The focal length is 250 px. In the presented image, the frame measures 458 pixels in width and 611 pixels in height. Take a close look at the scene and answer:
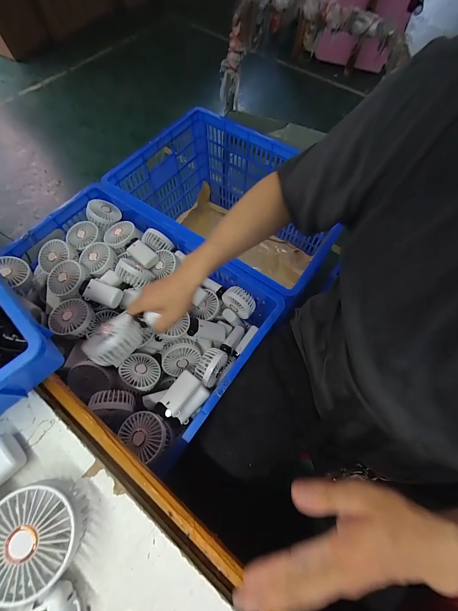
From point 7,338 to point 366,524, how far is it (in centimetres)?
42.5

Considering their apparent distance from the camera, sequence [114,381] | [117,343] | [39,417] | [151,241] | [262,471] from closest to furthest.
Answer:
[39,417] < [117,343] < [262,471] < [114,381] < [151,241]

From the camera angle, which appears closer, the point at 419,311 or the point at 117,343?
the point at 419,311

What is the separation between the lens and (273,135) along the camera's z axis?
93.2cm

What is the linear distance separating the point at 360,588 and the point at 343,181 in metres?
0.36

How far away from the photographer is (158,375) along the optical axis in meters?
0.57

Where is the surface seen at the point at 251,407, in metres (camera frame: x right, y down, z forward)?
(0.041, 0.187, 0.466)

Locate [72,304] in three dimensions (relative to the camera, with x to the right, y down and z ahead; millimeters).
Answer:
(-357, -2, 580)

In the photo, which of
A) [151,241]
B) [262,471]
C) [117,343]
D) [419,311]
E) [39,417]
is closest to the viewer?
[419,311]

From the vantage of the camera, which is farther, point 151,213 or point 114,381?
point 151,213

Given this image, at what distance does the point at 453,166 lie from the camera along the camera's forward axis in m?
0.18

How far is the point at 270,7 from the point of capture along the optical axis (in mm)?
663

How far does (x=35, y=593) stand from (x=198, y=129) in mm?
1153

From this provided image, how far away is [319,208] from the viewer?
1.050 feet

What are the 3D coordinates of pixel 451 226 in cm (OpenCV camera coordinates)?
(16.9, -6.0, 19.2)

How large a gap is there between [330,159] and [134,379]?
0.52m

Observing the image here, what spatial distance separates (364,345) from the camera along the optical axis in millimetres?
332

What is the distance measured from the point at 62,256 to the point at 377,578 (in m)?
0.76

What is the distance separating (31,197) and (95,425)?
1.83m

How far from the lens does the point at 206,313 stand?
2.118 feet

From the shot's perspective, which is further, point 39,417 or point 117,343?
point 117,343

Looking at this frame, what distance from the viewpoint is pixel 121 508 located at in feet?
0.91

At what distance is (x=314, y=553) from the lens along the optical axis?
202mm
